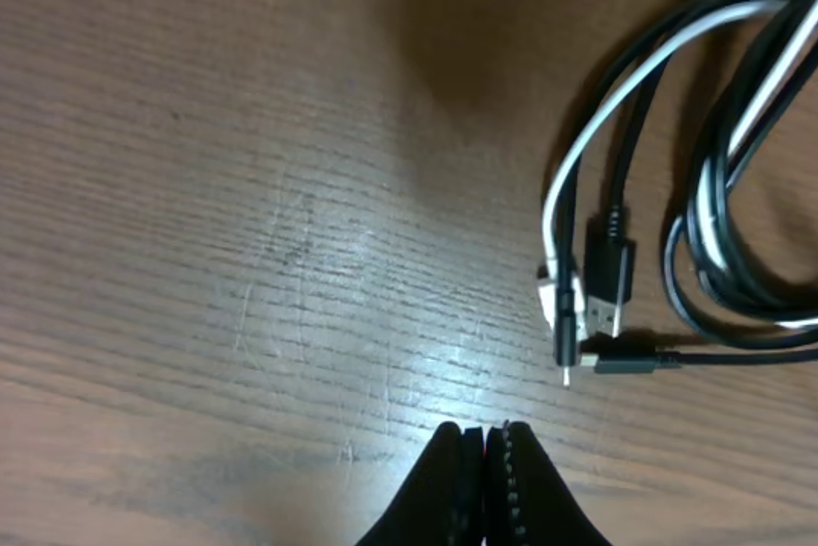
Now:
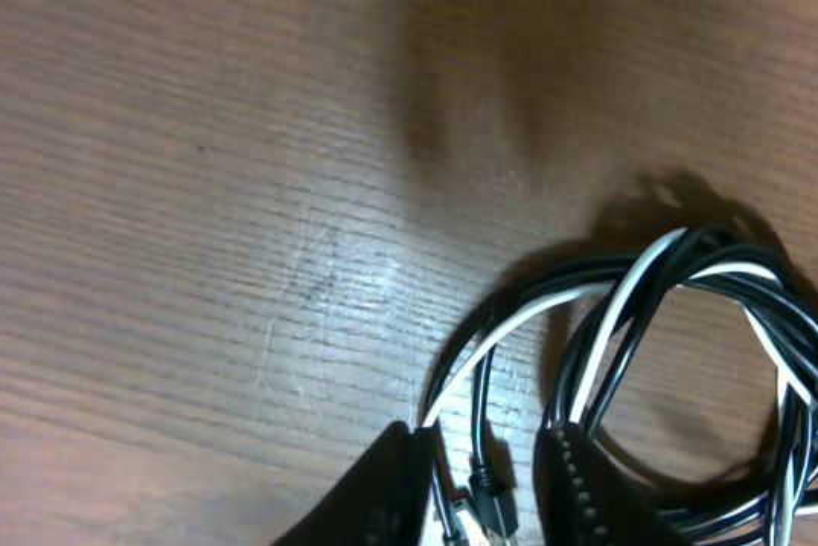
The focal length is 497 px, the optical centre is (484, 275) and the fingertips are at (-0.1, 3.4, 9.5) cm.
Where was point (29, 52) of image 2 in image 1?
[1, 18]
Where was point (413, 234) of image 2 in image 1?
[386, 202]
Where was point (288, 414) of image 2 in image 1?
[266, 376]
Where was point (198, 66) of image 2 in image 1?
[172, 33]
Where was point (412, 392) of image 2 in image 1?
[387, 355]
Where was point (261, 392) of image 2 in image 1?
[239, 355]
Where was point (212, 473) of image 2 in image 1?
[193, 435]
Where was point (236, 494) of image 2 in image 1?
[217, 455]
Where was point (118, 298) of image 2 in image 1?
[96, 263]
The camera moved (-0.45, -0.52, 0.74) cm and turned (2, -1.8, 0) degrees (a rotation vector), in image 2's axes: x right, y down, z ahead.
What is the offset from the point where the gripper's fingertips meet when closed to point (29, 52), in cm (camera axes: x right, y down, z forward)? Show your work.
Same point in image 1: (1, 18)
Lens distortion: small
Without the rotation = (1, 18) rotated by (-2, 1.8, 0) degrees = (38, 47)
Shift in x = 38 - 29 = 9 px, too small to triangulate
Estimated depth: about 12.8 cm
Right of the camera: about -11.9 cm
Down from the camera: about -5.8 cm
From the fingertips = (right, down, depth) - fingertips = (-11.9, -5.8, 12.8) - (-0.1, 3.4, 9.5) = (-11.8, -9.2, 3.3) cm
Between the fingers? no
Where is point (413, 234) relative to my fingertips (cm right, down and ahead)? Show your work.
Same point in image 1: (386, 202)
Lens distortion: small
Without the rotation = (386, 202) rotated by (-2, 1.8, 0) degrees = (403, 220)
Shift in y = 220 - 234 = -14 px
Pixels from centre = 220 - 275 = -55 px
Depth = (focal length * move down - pixels from centre * move ahead) / shift = (497 * (-0.52) - (-55) * 0.74) / (-14) = (-258.44 - (-40.7)) / (-14) = -217.74 / (-14) = 15.6 cm
Right of the camera = (x - centre x) * depth / focal length = (413 - 484) * 15.6 / 497 = -2.2 cm
Down from the camera = (y - centre y) * depth / focal length = (234 - 275) * 15.6 / 497 = -1.3 cm
From the fingertips = (right, down, depth) - fingertips = (-2.2, -1.3, 15.6) - (-0.1, 3.4, 9.5) = (-2.1, -4.7, 6.1) cm
Between the fingers? no
